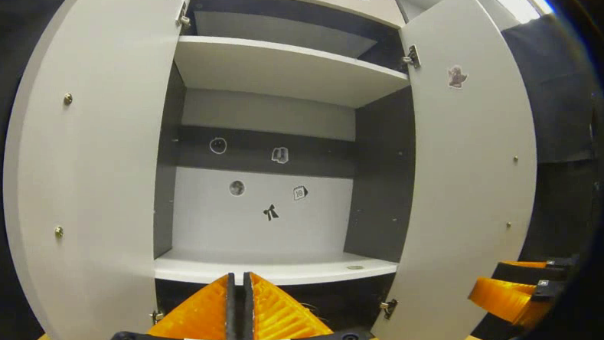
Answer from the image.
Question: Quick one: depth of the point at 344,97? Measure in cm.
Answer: Roughly 57.3 centimeters

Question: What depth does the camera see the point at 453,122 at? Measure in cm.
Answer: Roughly 33.0 centimeters

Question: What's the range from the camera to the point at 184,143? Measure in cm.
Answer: Roughly 50.9 centimeters

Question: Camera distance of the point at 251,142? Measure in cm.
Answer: Roughly 56.2 centimeters

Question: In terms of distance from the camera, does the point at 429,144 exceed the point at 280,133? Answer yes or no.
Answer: No

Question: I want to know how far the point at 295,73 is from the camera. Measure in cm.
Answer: Roughly 45.0 centimeters

